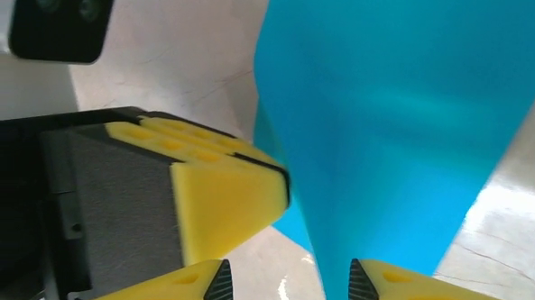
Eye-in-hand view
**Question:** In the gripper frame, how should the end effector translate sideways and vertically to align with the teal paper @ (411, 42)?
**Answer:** 4 cm to the right, then 5 cm up

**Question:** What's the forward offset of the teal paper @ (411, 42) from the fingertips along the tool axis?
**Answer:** About 5 cm

